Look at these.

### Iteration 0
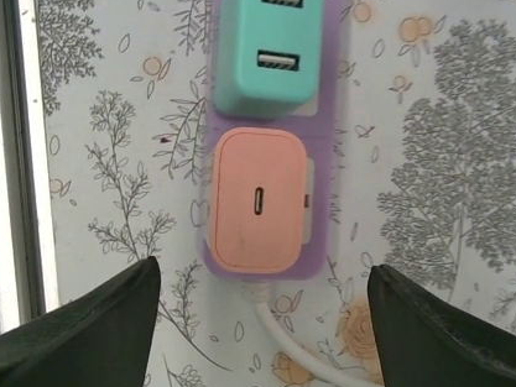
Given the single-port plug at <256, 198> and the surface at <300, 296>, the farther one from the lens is the surface at <300, 296>.
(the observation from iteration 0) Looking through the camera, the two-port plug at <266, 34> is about one hundred thirty-seven millimetres away.
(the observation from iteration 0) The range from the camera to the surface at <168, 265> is two hundred nine millimetres.

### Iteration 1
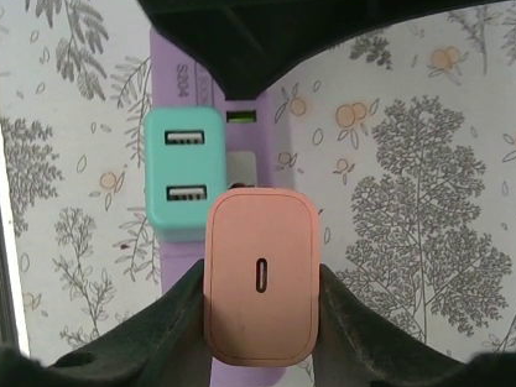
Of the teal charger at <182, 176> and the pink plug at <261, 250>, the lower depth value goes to the pink plug.

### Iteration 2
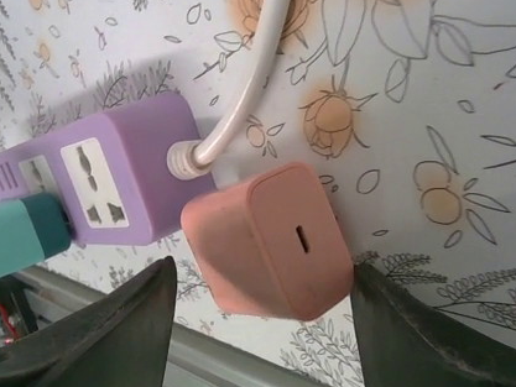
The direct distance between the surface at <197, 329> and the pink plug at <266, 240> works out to one hundred twenty-three millimetres.
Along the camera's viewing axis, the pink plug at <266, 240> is one hundred twenty-five millimetres out.
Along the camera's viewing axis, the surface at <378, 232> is one hundred thirty-nine millimetres out.
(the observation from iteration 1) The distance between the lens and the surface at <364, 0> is one hundred thirty-five millimetres.

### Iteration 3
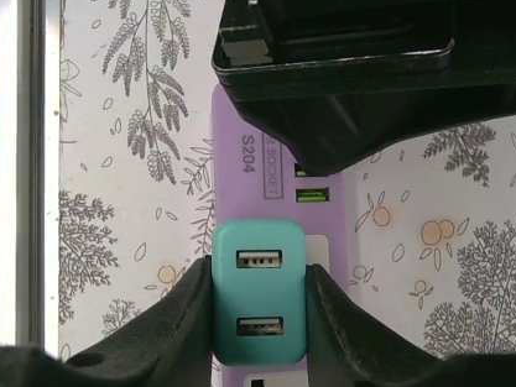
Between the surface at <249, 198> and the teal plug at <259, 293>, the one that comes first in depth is the teal plug at <259, 293>.
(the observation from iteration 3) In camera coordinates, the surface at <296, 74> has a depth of one hundred one millimetres.
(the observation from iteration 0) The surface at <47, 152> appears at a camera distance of two hundred one millimetres.
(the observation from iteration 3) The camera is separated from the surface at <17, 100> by two hundred six millimetres.
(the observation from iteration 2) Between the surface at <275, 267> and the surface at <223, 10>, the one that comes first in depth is the surface at <275, 267>.
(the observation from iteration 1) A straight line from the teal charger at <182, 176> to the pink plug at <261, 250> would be fifty-one millimetres long.
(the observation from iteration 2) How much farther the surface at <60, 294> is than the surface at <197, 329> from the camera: one hundred twenty-six millimetres.
